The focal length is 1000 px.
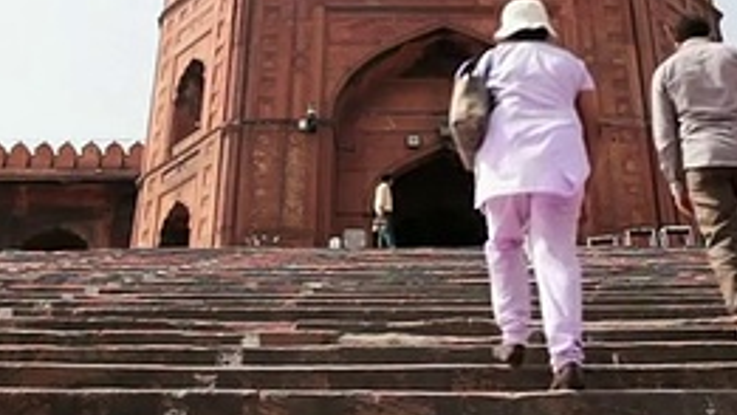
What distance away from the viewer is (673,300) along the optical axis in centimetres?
527

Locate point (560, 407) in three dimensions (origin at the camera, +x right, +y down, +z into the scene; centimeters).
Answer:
(51, 53, 272)

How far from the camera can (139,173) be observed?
17.5 meters

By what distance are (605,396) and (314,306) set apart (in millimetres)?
2800

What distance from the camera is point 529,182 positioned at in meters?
3.02

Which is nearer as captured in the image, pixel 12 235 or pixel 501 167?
pixel 501 167

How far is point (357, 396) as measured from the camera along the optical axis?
273 centimetres

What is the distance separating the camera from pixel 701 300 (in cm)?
521

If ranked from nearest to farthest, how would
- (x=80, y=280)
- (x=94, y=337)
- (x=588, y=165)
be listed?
(x=588, y=165) → (x=94, y=337) → (x=80, y=280)

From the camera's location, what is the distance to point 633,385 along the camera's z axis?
3.11 meters

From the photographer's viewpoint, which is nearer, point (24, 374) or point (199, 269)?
point (24, 374)

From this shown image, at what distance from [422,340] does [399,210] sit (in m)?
13.1

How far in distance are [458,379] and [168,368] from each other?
0.91 meters

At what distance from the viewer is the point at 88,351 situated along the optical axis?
3.58 meters

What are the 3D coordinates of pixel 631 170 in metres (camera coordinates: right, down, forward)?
(3.93, -0.56, 14.84)

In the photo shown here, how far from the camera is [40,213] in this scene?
1738cm

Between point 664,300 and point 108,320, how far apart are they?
111 inches

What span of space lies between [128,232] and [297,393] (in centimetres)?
1531

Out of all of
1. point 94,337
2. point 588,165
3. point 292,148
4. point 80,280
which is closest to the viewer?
point 588,165

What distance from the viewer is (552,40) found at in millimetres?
3362

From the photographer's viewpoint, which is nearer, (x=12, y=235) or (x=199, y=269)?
(x=199, y=269)

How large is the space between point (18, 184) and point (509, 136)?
1550cm

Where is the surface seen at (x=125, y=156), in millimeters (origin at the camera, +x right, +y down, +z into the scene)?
(-4285, -927, 17807)
